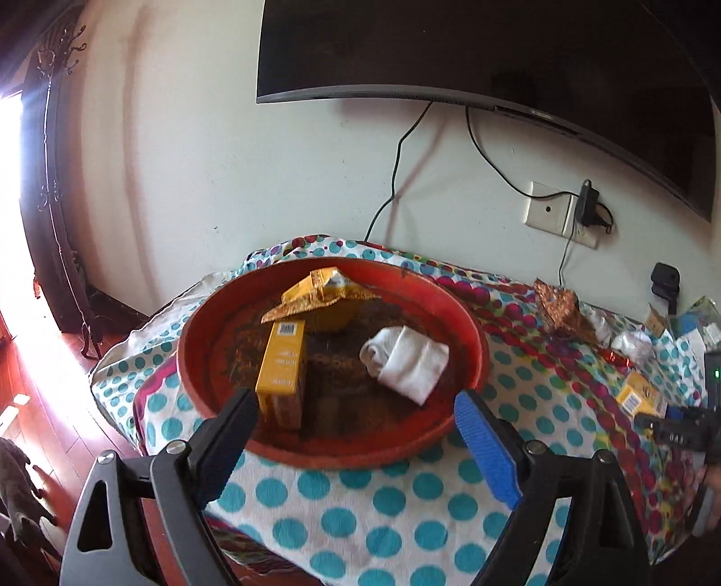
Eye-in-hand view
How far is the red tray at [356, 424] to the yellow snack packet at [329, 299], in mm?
122 millimetres.
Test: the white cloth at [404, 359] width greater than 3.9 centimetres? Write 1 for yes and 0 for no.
1
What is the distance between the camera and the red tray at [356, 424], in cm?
22.7 centimetres.
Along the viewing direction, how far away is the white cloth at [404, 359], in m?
0.245 metres.
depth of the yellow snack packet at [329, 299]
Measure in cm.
27.5 centimetres.
